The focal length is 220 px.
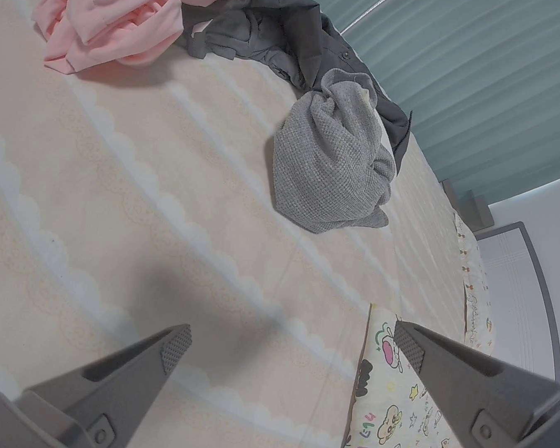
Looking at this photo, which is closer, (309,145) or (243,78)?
(309,145)

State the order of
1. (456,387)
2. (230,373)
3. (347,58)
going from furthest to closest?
(347,58) > (230,373) > (456,387)

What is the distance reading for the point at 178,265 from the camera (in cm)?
13.7

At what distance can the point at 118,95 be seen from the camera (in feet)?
0.444

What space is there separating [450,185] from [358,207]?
5.641 ft

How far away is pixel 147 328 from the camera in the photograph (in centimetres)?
11.0

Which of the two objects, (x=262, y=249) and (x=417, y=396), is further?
(x=417, y=396)

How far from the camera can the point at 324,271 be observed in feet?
0.741

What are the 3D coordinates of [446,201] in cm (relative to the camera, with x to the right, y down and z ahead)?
(98.1, -13.0, 106.1)

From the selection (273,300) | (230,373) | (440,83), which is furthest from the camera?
(440,83)

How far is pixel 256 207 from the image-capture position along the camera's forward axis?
19.5cm

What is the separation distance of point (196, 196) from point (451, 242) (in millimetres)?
1050

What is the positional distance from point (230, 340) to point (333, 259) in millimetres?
146

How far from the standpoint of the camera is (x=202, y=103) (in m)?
0.190

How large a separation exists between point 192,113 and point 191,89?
0.111 feet

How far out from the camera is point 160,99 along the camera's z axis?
0.161 metres

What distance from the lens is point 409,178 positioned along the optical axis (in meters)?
0.585

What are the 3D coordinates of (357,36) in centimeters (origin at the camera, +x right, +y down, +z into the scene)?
(44.0, -110.1, 96.0)

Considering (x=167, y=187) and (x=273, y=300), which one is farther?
(x=273, y=300)

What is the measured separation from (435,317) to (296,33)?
0.629 metres

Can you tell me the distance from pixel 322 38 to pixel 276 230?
0.867 ft

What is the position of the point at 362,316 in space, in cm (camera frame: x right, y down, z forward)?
(9.9, 11.3, 24.0)

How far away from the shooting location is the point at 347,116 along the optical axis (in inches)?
7.25
